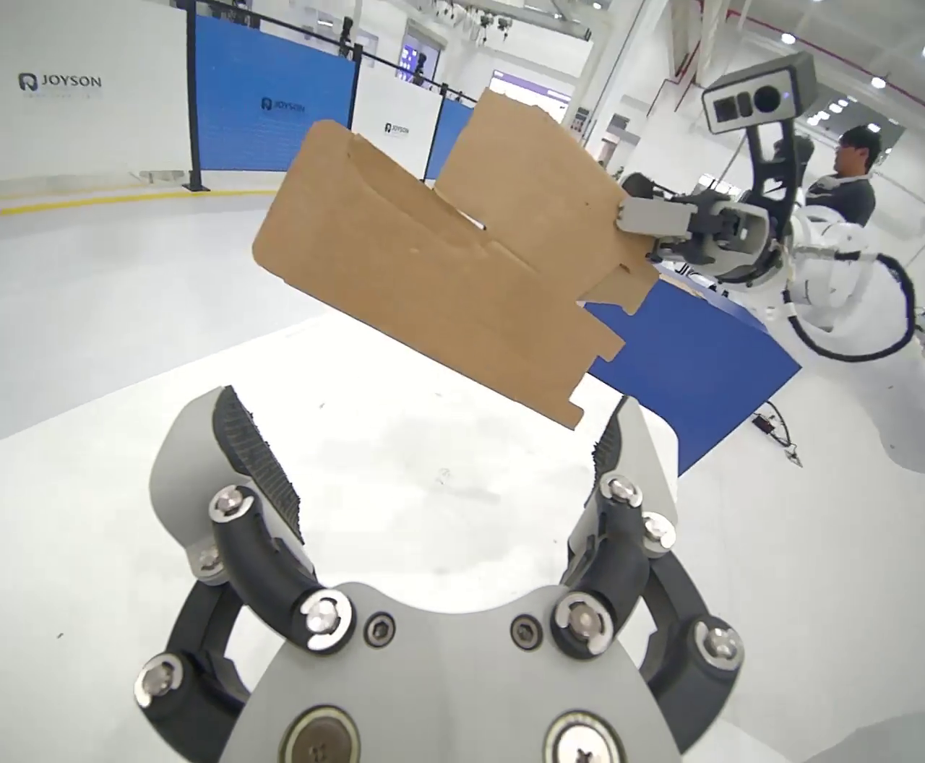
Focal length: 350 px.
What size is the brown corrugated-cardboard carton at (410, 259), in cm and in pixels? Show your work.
Real span ~ 21.0 cm
Edges: (281, 186), (592, 361)
Span in pixels = sqrt((592 - 281)**2 + (361 - 186)**2) = 357 px
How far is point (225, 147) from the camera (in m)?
2.518
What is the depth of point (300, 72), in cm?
257.5
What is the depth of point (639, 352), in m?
1.103
